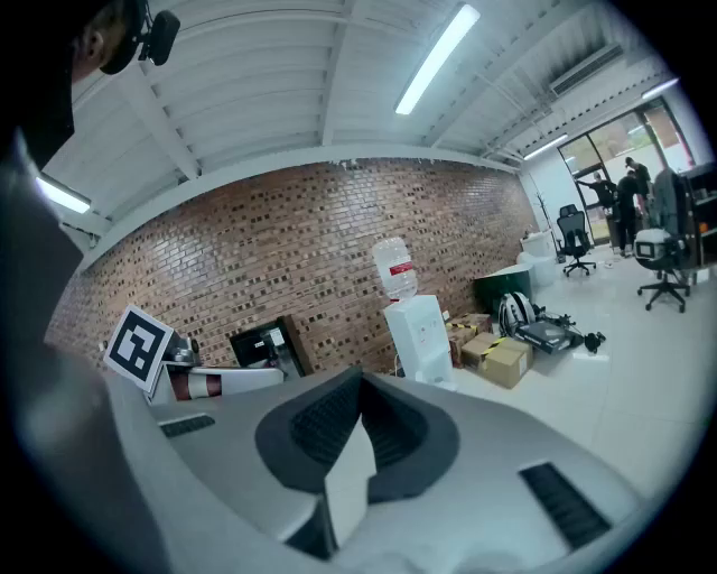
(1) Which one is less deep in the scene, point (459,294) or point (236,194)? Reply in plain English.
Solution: Point (236,194), it seems.
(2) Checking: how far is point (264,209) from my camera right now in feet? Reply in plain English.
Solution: Around 4.4 ft.
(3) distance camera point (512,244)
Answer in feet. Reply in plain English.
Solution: Point (512,244) sits about 7.9 ft away.
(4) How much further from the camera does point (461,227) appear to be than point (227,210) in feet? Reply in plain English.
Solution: It's 2.5 ft deeper.
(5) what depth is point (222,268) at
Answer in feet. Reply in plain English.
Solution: Somewhere near 4.0 ft.
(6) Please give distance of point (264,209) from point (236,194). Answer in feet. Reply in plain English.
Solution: I'd say 1.1 ft.
